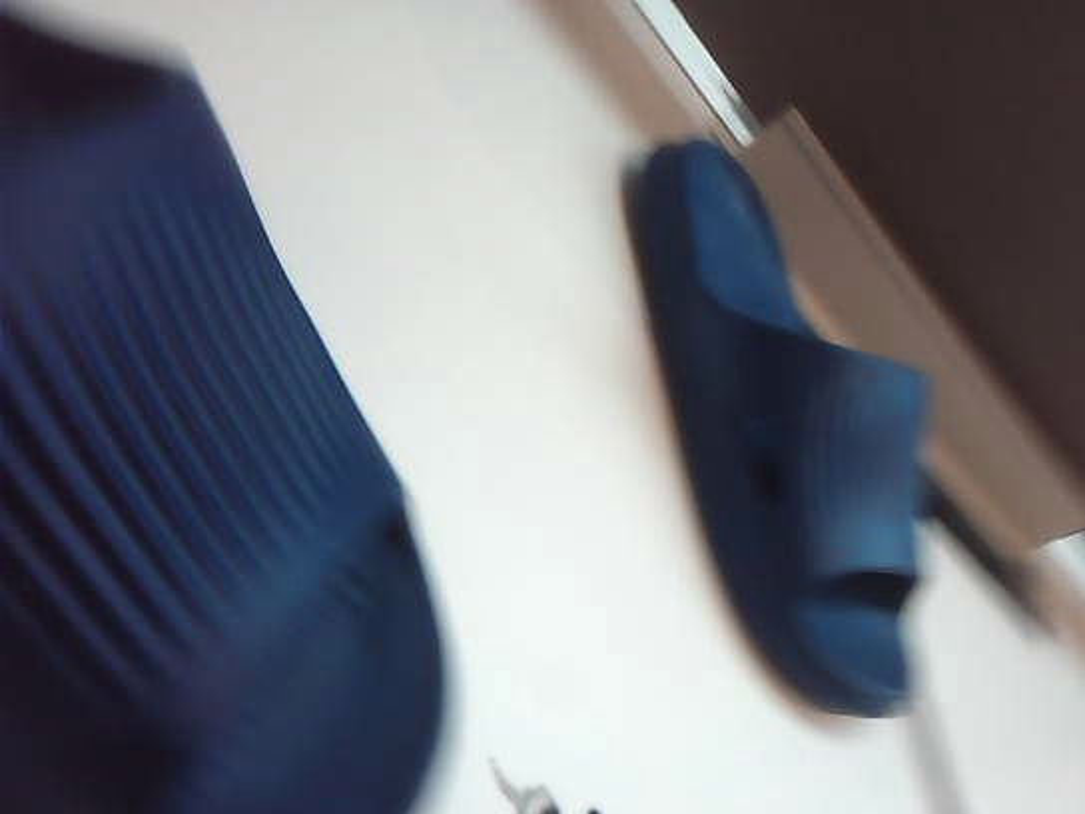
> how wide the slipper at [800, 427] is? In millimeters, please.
About 111 millimeters
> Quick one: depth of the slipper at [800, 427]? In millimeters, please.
About 365 millimeters
